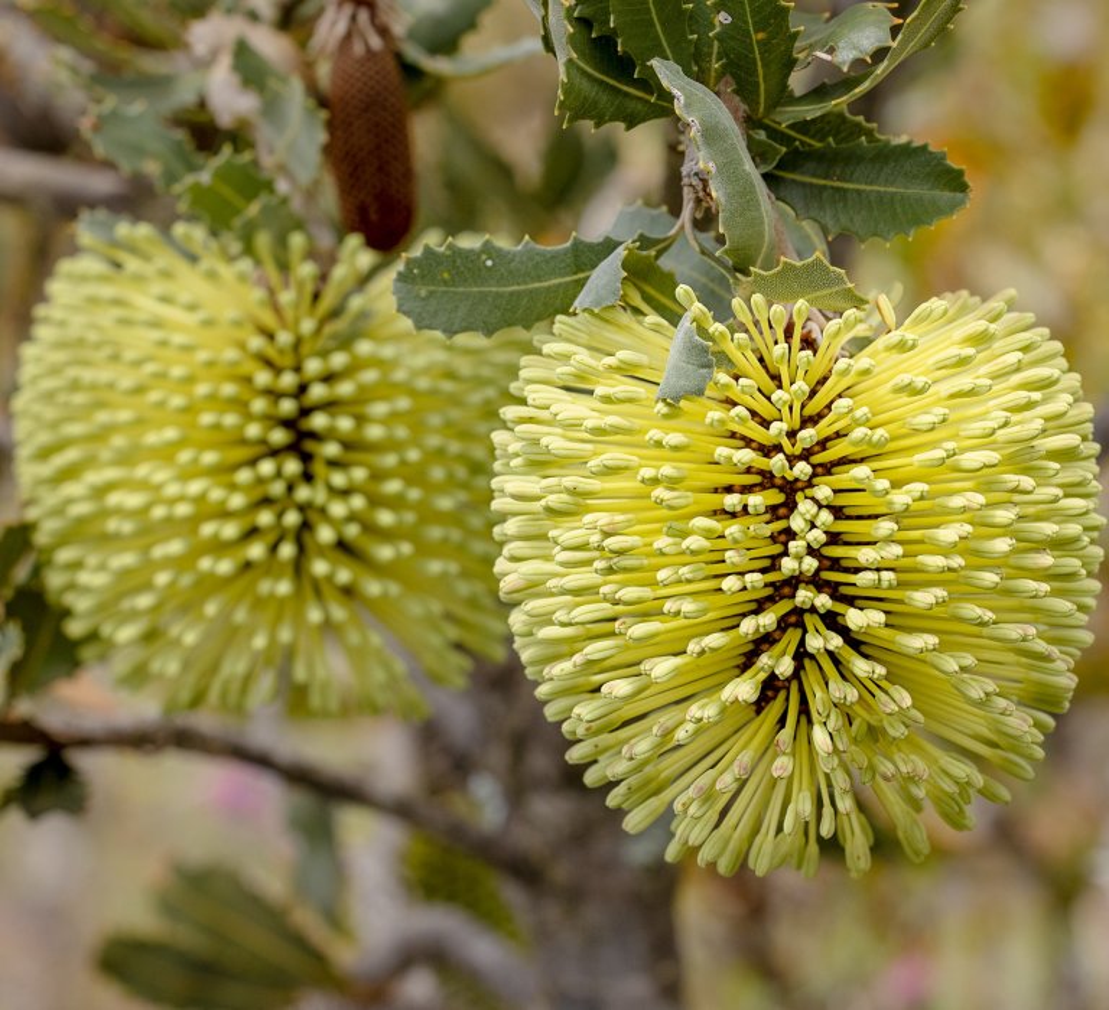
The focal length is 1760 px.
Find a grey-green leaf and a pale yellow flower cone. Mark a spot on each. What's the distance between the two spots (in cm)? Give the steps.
Grey-green leaf: at (494, 284), depth ≈ 28.1 cm
Pale yellow flower cone: at (802, 566), depth ≈ 25.8 cm
Difference across the image ≈ 6.4 cm
Depth difference = 28.1 − 25.8 = 2.3 cm
Straight-line distance = √(difference across the image² + depth difference²) = √(6.4² + 2.3²) = 6.8 cm
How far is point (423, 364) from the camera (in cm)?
32.4
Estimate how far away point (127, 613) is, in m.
0.336
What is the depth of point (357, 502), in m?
0.319
